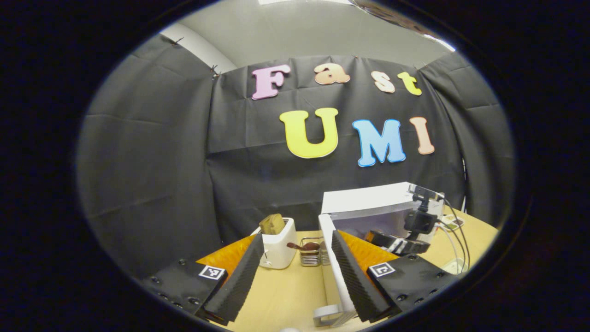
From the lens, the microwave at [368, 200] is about 18 inches away.
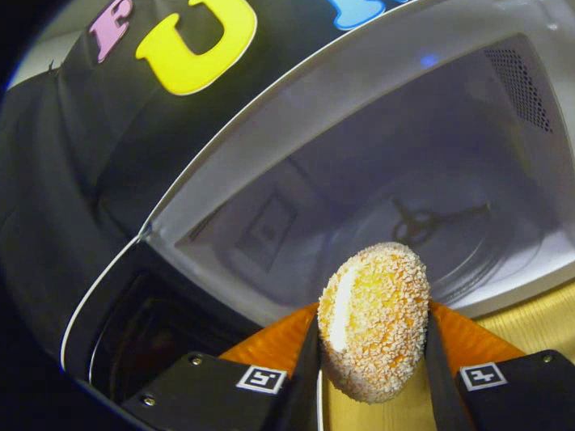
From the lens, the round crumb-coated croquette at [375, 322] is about 4 inches away.
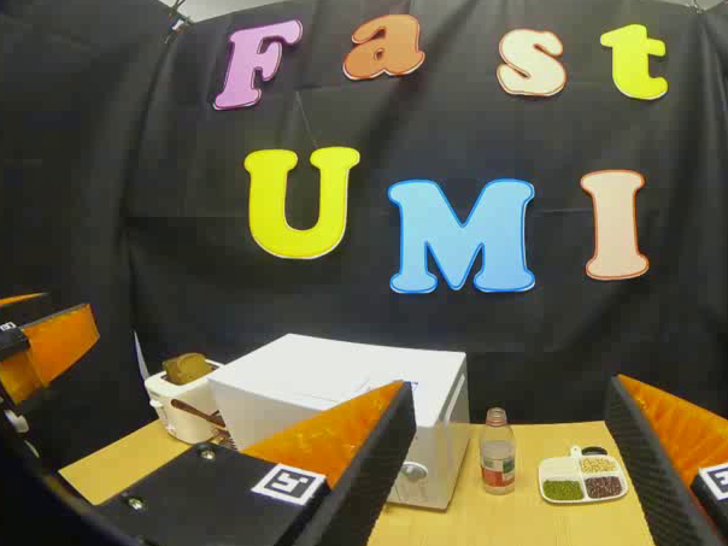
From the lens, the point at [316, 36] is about 36 inches away.
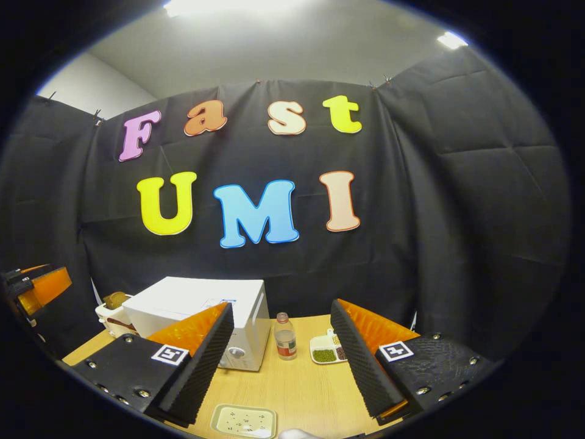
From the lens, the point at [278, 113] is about 31 inches away.
